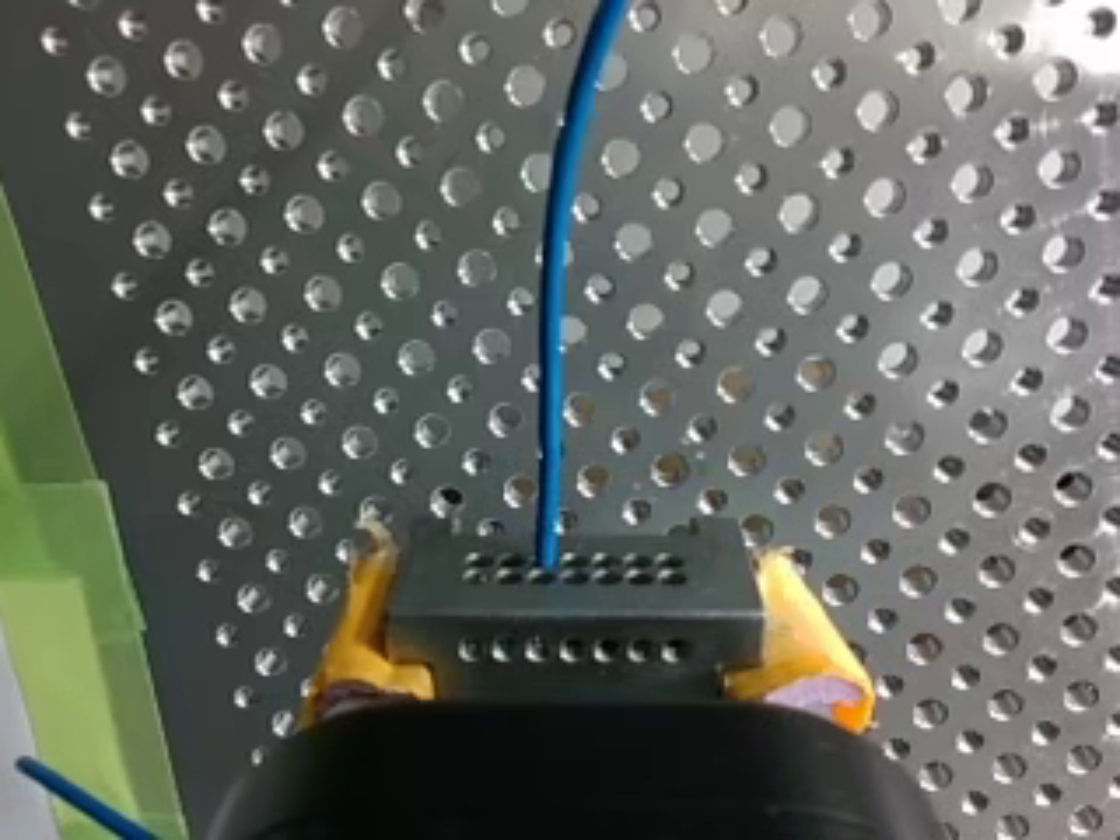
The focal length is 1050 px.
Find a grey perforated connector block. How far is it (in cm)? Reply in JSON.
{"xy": [628, 624], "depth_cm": 11.3}
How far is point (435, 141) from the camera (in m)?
0.26
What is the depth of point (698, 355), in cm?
26.9
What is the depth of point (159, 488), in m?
0.29
